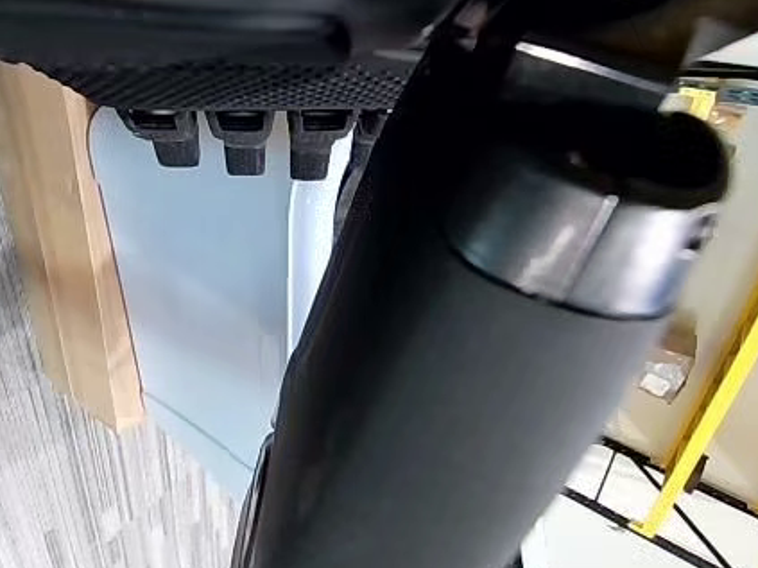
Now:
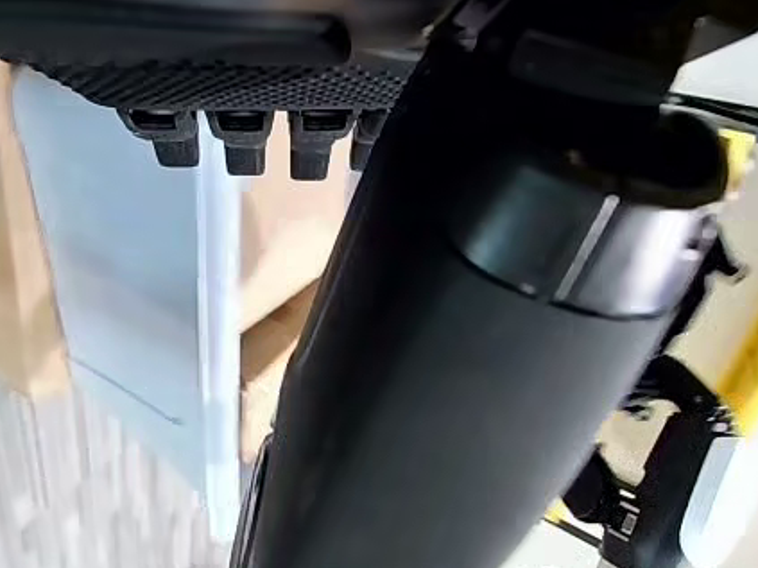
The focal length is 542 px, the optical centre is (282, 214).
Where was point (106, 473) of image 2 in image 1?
[187, 485]
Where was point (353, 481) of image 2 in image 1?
on the gripper
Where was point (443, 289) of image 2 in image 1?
on the gripper
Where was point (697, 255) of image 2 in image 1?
on the gripper
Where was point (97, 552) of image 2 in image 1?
[180, 559]
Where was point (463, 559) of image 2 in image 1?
on the gripper
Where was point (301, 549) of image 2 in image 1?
on the gripper
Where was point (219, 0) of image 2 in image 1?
on the gripper
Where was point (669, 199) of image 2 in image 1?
on the gripper
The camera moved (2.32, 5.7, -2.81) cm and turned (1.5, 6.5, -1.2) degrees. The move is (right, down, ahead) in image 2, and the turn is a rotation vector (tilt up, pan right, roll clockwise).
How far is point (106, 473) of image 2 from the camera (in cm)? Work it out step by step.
Match in image 1: (187, 485)
Lens distortion: small
Without the rotation = (187, 485) rotated by (-1.5, -6.5, 1.2) degrees = (114, 508)
Parallax in y = 508 - 473 = 35 px
Pixels from centre = 508 - 214 = 294 px
Depth = (focal length * move down - pixels from centre * move ahead) / parallax = (542 * 5.7 - 294 * (-2.81)) / 35 = (3089.4 - (-826.14)) / 35 = 3915.54 / 35 = 111.9 cm
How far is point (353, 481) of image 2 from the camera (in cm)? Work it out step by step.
Match in image 1: it moves with the camera, so can't triangulate
Estimated depth ~ 6.7 cm
